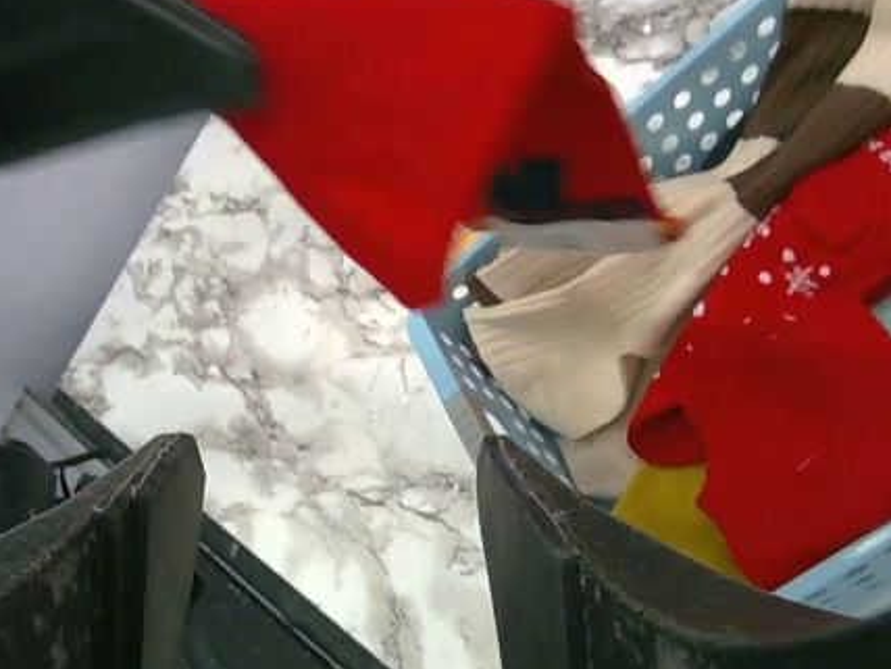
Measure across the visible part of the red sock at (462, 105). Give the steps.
Physical size ≈ 7.8 cm
Opposite edges: (263, 159), (592, 70)
Size in the image = sqrt((592 - 263)^2 + (159 - 70)^2) = 341 px
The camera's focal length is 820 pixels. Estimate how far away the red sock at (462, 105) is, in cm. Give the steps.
Depth = focal length * physical size / size in the image = 820 * 7.8 / 341 = 18.8 cm
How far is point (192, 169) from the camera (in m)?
0.803
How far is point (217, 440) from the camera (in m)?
0.600
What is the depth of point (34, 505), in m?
0.529
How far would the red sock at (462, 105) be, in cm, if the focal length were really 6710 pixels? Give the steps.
Depth = focal length * physical size / size in the image = 6710 * 7.8 / 341 = 153.5 cm
